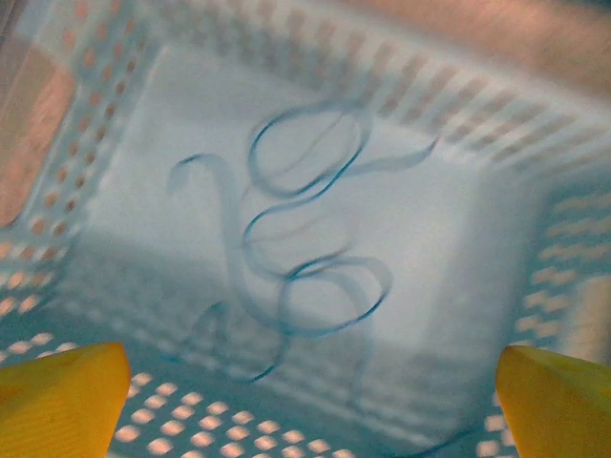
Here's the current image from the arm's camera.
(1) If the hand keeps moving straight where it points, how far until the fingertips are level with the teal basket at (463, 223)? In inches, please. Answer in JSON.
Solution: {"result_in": 6}
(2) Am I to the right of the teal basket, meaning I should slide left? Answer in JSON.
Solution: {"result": false}
